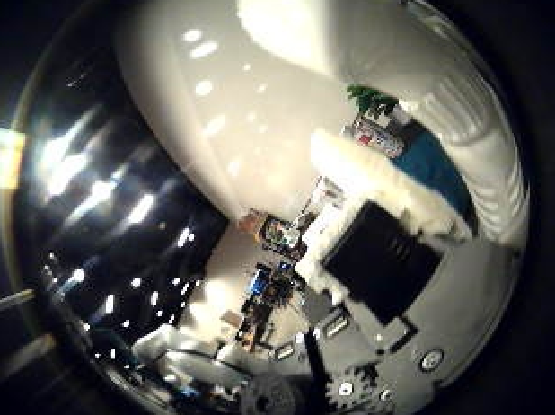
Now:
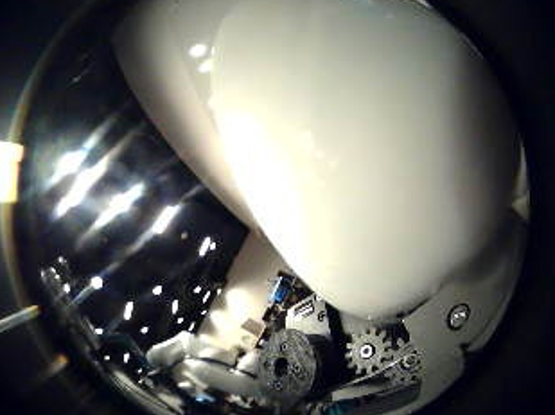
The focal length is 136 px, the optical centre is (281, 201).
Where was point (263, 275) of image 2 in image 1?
[241, 267]
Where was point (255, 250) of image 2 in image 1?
[234, 241]
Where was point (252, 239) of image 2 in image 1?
[231, 230]
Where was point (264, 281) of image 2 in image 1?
[243, 272]
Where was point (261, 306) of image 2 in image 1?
[239, 297]
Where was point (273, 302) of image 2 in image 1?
[252, 294]
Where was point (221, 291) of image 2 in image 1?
[200, 283]
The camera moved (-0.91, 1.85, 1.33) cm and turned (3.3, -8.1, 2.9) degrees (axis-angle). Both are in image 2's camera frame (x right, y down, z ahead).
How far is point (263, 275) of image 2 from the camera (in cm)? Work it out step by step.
In image 1: (241, 267)
Lens distortion: too large to triangulate
Depth ≈ 543.9 cm
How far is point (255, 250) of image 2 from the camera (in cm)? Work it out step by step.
In image 1: (234, 241)
Lens distortion: small
Corrected for the turn = (234, 241) rotated by (-3.3, 8.1, -2.9) degrees = (256, 250)
Shift in x = 256 − 255 = 1 px, too small to triangulate
Depth ≈ 620.1 cm
